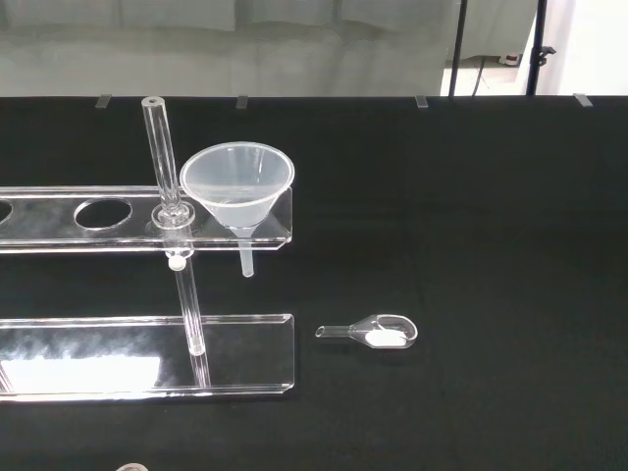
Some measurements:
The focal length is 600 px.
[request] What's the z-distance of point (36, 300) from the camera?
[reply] It's 66.7 cm away.
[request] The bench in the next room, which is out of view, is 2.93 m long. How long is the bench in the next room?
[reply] The bench in the next room is 2.93 m long.
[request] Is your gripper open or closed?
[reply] I can't tell, because no gripper is visible in the photo.
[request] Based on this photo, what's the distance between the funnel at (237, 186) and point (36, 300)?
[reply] Best guess: 31.8 cm.
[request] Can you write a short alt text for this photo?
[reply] A clear rack holding a funnel stands on a black surface, with a small transparent scoop-like object lying to its right.
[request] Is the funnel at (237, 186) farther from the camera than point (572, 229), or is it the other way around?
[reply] Farther: point (572, 229)
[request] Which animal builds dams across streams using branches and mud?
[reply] Beavers build dams across streams using branches and mud.
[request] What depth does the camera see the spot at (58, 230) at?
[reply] 48.3 cm.
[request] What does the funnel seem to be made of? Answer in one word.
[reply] Plastic
